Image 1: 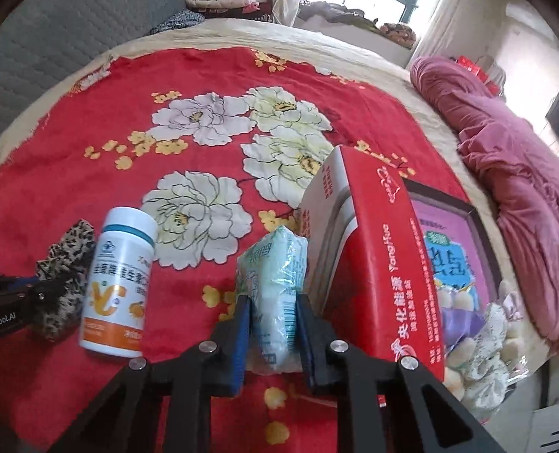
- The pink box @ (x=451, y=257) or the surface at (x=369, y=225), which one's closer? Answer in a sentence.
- Between the surface at (x=369, y=225) and the pink box @ (x=451, y=257), the one more in the foreground is the surface at (x=369, y=225).
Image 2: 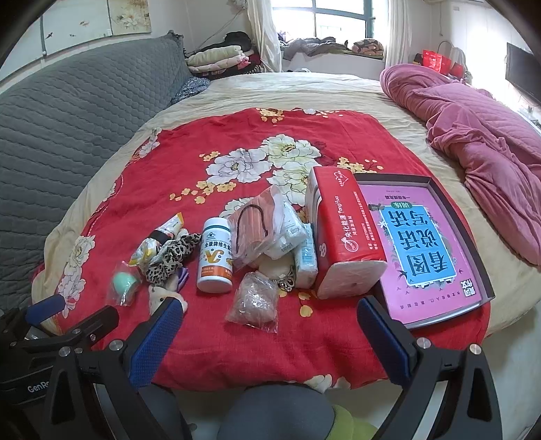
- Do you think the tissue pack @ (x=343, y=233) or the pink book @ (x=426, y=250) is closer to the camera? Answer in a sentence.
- Of the tissue pack @ (x=343, y=233) and the pink book @ (x=426, y=250), the lower depth value goes to the tissue pack.
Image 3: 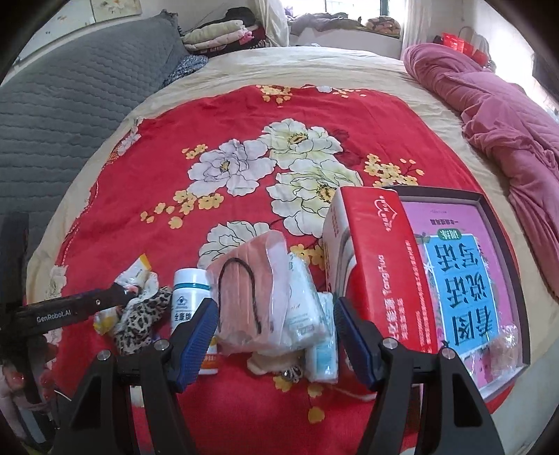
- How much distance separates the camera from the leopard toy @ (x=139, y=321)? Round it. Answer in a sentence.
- The estimated depth of the leopard toy @ (x=139, y=321) from the camera is 18 centimeters.
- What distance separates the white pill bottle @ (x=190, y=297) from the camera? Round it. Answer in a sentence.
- Measured from the camera, the white pill bottle @ (x=190, y=297) is 19 centimeters away.
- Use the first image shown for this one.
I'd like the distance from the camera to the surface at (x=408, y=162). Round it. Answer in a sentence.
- The distance between the camera and the surface at (x=408, y=162) comes out to 36 centimeters.
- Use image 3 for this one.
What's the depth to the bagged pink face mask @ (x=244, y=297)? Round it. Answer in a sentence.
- The distance between the camera and the bagged pink face mask @ (x=244, y=297) comes out to 17 centimeters.
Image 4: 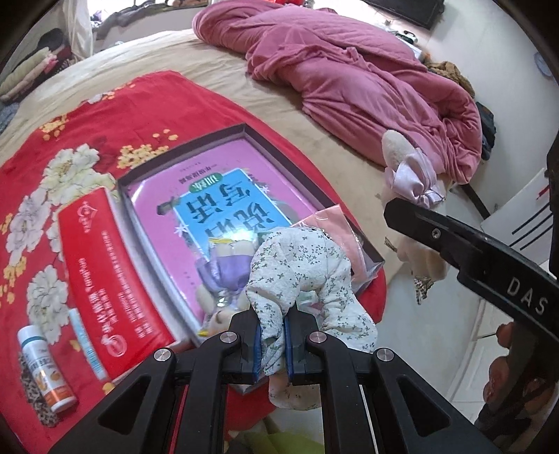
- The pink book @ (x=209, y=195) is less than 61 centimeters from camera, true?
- Yep
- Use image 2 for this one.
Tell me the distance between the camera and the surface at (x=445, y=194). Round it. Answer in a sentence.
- The z-distance from the camera to the surface at (x=445, y=194) is 37 centimeters.
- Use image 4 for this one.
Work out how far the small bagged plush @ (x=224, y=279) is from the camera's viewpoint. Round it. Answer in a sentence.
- The camera sees the small bagged plush @ (x=224, y=279) at a depth of 17 centimeters.
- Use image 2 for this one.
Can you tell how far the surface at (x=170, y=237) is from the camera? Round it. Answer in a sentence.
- The depth of the surface at (x=170, y=237) is 32 centimeters.
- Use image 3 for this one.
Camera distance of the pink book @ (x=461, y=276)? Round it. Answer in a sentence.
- The depth of the pink book @ (x=461, y=276) is 21 centimeters.
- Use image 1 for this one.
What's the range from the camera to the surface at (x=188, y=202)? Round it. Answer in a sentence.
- Looking through the camera, the surface at (x=188, y=202) is about 21 centimeters away.
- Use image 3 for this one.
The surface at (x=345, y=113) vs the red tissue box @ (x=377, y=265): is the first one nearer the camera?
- Nope
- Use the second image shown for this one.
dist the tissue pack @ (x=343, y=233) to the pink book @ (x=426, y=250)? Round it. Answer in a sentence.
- From the tissue pack @ (x=343, y=233) to the pink book @ (x=426, y=250) it is 20 centimeters.
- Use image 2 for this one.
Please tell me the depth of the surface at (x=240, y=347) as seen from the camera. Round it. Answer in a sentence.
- The surface at (x=240, y=347) lies at roughly 21 centimeters from the camera.
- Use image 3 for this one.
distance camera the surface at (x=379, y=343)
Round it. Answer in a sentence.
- The surface at (x=379, y=343) lies at roughly 8 centimeters from the camera.
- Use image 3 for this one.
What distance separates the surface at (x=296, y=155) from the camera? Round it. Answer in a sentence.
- The surface at (x=296, y=155) has a depth from the camera of 35 centimeters.
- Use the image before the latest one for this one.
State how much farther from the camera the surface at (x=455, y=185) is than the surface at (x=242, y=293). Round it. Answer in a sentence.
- Along the optical axis, the surface at (x=455, y=185) lies beyond the surface at (x=242, y=293) by 12 centimeters.
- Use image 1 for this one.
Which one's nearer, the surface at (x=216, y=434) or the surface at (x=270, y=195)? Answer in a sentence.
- Depth-wise, of the surface at (x=216, y=434) and the surface at (x=270, y=195), the nearer is the surface at (x=216, y=434).
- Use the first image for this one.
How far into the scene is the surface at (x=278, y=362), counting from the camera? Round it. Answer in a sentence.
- From where the picture was taken, the surface at (x=278, y=362) is about 9 centimeters away.
